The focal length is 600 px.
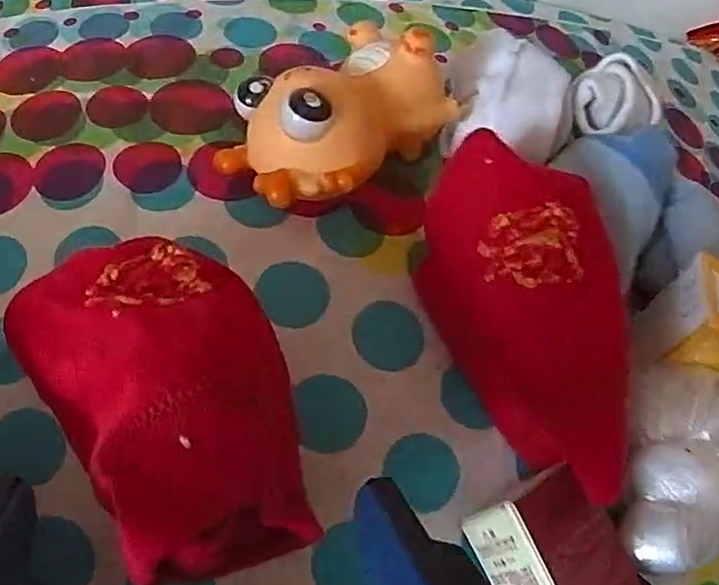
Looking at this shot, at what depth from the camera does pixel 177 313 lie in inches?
5.13

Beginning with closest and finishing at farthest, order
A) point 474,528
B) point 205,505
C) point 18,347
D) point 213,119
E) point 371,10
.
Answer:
point 205,505
point 18,347
point 474,528
point 213,119
point 371,10

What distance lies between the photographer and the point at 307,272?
19.6 cm

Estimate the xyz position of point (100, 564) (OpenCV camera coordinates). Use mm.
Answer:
(-66, 74, 136)

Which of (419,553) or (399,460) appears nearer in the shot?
(419,553)

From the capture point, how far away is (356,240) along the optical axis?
20.6 cm

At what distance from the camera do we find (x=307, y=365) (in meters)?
0.180

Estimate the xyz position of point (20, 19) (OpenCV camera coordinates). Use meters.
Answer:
(-0.155, -0.138, 0.233)

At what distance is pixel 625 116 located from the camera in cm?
21.4

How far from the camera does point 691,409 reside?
0.164 metres

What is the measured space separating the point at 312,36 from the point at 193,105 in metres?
0.073

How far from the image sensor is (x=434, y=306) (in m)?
0.189

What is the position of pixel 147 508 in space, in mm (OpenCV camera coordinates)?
(-41, 43, 108)

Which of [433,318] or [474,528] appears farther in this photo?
[433,318]

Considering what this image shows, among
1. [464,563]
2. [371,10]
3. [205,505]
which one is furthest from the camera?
[371,10]

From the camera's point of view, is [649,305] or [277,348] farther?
[649,305]

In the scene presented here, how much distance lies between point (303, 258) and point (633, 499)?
5.25 inches

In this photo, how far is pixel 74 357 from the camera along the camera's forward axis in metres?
0.127

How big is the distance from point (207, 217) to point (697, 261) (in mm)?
170

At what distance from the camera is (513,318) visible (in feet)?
0.498

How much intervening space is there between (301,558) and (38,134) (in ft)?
0.595

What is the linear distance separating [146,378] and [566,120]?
0.176 meters

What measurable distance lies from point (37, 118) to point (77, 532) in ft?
0.529
